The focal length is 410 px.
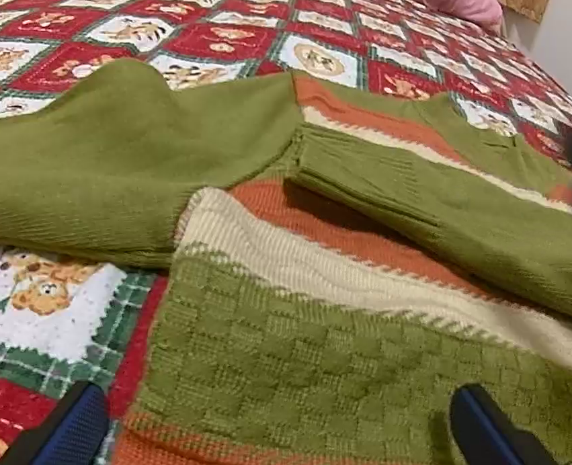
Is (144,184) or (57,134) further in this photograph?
(57,134)

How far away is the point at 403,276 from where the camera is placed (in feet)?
0.499

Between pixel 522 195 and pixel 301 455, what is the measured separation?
25.0cm

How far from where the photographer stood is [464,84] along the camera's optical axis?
0.428 meters

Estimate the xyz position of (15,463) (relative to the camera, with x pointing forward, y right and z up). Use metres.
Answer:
(0.060, -0.055, -0.045)

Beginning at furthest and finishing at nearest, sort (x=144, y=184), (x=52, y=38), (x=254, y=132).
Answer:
(x=52, y=38) > (x=254, y=132) > (x=144, y=184)

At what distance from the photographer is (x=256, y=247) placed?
12.6 cm

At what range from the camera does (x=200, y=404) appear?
3.56 inches

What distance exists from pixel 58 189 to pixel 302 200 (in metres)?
0.097

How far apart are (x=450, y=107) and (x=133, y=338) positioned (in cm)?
31.3

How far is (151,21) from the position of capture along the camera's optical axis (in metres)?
0.370

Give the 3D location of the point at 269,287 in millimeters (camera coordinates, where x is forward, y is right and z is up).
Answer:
(114, -5, -15)

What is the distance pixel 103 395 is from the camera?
9.5 cm

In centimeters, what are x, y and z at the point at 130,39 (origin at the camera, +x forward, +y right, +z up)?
(32.8, -14.0, 18.0)

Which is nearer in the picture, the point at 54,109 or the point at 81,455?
the point at 81,455

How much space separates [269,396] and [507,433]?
0.195ft

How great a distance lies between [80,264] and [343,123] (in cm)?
17.7

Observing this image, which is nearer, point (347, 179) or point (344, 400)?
point (344, 400)

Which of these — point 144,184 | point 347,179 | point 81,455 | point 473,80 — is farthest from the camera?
point 473,80

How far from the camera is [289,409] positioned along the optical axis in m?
0.098

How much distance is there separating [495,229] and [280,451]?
0.563 feet

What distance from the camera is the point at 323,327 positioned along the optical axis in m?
0.108

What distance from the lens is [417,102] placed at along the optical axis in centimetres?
31.4
